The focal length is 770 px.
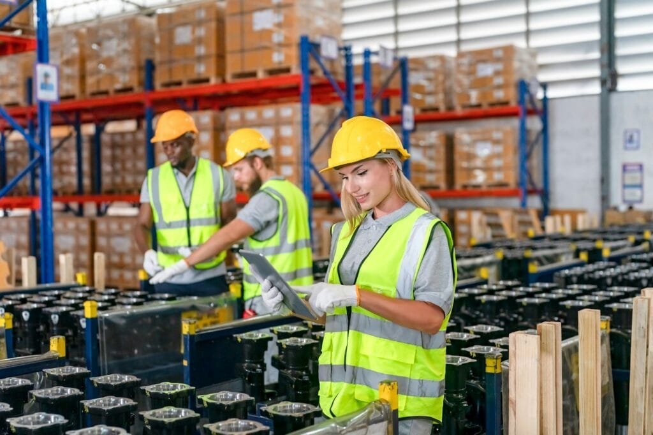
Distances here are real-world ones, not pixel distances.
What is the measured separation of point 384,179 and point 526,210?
1130 cm

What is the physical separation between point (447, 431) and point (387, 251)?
1.04 meters

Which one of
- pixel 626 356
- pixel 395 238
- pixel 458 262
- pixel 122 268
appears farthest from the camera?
pixel 122 268

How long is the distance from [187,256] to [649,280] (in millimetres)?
3118

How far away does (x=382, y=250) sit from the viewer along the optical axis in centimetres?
233

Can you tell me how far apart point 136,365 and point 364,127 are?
6.57 ft

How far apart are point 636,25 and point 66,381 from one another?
13211 millimetres

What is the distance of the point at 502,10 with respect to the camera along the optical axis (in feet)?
49.8

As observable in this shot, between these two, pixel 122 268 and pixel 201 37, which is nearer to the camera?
pixel 201 37

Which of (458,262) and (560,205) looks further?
(560,205)

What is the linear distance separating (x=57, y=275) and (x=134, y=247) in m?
1.99

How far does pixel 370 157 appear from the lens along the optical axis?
7.63 feet

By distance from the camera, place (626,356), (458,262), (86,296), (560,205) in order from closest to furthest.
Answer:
(626,356) < (86,296) < (458,262) < (560,205)

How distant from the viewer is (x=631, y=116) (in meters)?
13.5

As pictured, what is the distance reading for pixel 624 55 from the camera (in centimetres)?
1384

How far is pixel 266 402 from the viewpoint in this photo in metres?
3.14

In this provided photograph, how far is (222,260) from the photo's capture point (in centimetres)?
487

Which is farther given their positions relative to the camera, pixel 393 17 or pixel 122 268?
pixel 393 17

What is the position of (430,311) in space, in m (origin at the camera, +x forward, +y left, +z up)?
(2.21, -0.30, -0.27)

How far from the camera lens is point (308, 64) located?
28.4 ft

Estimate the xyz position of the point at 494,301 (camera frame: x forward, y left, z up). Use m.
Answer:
(4.25, -0.93, -0.46)

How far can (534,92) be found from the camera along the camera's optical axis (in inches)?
520

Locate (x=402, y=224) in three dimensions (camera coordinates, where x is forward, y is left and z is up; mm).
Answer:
(2320, -228, -20)
